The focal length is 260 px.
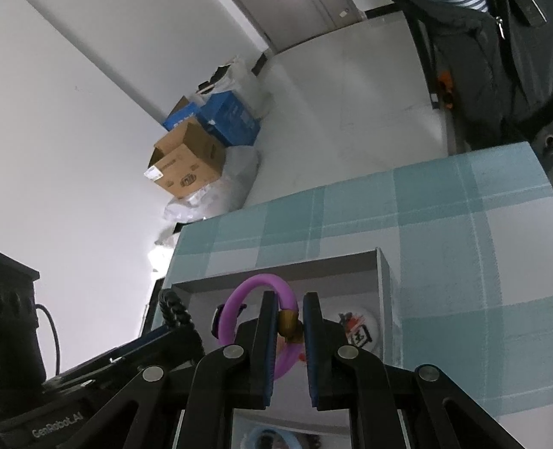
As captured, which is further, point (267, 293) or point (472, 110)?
point (472, 110)

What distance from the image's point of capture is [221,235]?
32.1cm

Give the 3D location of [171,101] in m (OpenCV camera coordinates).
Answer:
(-0.564, -0.651, 1.216)

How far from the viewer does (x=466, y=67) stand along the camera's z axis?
19.0cm

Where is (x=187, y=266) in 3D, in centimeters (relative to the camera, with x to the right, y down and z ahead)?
(-11.6, 5.3, 32.8)

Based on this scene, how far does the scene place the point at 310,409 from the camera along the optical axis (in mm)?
153

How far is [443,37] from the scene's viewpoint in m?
0.182

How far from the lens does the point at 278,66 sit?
1.783 metres

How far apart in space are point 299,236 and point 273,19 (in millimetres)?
2288

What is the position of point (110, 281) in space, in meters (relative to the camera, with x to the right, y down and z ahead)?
(-0.655, 0.219, 0.872)

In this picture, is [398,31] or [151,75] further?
[398,31]

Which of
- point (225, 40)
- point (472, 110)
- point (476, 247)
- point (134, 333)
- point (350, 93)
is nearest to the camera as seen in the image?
point (476, 247)

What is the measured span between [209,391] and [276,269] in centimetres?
11.2

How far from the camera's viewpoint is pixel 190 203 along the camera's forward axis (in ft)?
3.457

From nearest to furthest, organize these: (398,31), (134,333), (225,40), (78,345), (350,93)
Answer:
(78,345), (134,333), (350,93), (398,31), (225,40)

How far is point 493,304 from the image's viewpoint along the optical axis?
0.122 m

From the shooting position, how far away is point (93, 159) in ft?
2.779

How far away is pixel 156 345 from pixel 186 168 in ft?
3.098

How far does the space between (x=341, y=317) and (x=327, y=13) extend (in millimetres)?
2297

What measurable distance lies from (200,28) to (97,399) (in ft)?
6.538

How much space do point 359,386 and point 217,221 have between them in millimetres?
302

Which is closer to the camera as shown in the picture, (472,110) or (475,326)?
(475,326)

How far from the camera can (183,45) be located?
50.46 inches
